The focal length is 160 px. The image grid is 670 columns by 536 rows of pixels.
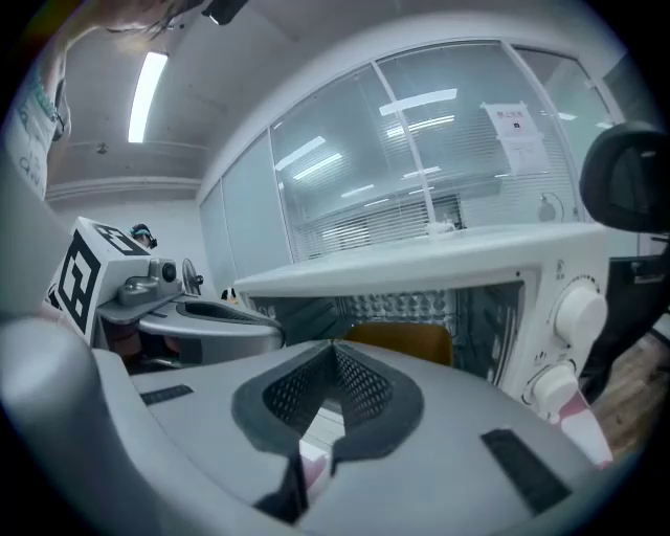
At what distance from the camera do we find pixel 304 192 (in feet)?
3.825

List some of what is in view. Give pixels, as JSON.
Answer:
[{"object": "round white knobs", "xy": [579, 309]}]

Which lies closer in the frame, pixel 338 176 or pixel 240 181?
pixel 338 176

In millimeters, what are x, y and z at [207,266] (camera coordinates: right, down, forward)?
(-2290, 21, 2369)

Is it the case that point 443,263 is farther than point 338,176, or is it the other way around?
point 338,176

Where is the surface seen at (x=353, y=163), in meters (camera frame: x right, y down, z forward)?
(0.115, -0.673, 0.940)

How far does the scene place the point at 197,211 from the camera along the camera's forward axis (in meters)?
2.309

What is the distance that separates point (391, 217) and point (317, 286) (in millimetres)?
894

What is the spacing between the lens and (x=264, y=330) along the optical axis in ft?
0.333

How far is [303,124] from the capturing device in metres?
1.042

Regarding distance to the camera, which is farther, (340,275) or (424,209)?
(424,209)

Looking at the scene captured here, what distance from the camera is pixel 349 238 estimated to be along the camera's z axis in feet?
3.493

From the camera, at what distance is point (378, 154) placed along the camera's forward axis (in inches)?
33.43

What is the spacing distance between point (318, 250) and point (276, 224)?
504mm

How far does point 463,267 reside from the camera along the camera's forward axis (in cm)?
7.9

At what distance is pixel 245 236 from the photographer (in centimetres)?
163.3

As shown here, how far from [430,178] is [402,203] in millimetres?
218

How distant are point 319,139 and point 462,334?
54.40 inches
